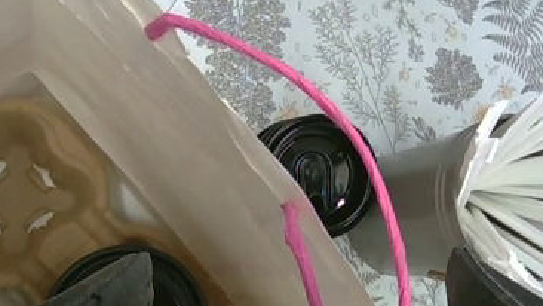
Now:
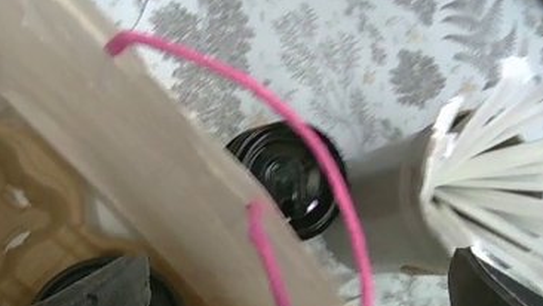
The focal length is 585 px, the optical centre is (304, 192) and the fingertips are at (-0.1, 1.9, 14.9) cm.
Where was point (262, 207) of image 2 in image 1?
[298, 203]
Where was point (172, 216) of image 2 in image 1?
[200, 206]
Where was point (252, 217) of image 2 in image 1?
[288, 214]
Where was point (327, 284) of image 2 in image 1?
[360, 289]
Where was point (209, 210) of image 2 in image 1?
[238, 201]
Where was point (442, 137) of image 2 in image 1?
[485, 141]
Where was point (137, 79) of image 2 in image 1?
[175, 64]
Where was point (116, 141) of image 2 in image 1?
[147, 127]
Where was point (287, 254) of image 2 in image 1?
[320, 254]
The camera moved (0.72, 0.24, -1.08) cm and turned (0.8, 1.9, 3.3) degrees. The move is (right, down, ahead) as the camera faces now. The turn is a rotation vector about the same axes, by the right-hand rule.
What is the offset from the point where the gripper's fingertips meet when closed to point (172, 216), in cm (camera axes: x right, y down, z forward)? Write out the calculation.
Same point in image 1: (200, 206)
Lens distortion: small
Without the rotation = (200, 206) rotated by (-0.8, -1.9, -3.3) degrees = (181, 221)
Disparity in x = 181 − 172 = 9 px, too small to triangulate
Depth ≈ 31.4 cm
Right of the camera = (x − centre x) × depth ÷ focal length = (172 − 304) × 31.4 ÷ 585 = -7.1 cm
Down from the camera = (y − centre y) × depth ÷ focal length = (216 − 192) × 31.4 ÷ 585 = 1.3 cm
From the fingertips = (right, down, depth) − fingertips = (-7.1, 1.3, 31.4) − (-0.1, 1.9, 14.9) = (-7.0, -0.6, 16.5) cm
Between the fingers? no
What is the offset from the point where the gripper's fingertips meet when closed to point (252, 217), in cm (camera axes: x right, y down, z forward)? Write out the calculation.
Same point in image 1: (288, 214)
Lens distortion: small
Without the rotation = (288, 214) rotated by (-0.8, -1.9, -3.3) degrees = (270, 224)
Disparity in x = 270 − 252 = 18 px
Pixels from centre = 270 − 304 = -34 px
Depth = (focal length × move right − pixels from centre × move ahead) ÷ disparity = (585 × 0.72 − (-34) × (-1.08)) ÷ 18 = (421.2 − 36.72) ÷ 18 = 384.48 ÷ 18 = 21.4 cm
Right of the camera = (x − centre x) × depth ÷ focal length = (252 − 304) × 21.4 ÷ 585 = -1.9 cm
Down from the camera = (y − centre y) × depth ÷ focal length = (217 − 192) × 21.4 ÷ 585 = 0.9 cm
From the fingertips = (right, down, depth) − fingertips = (-1.9, 0.9, 21.4) − (-0.1, 1.9, 14.9) = (-1.8, -1.0, 6.5) cm
Between the fingers? no
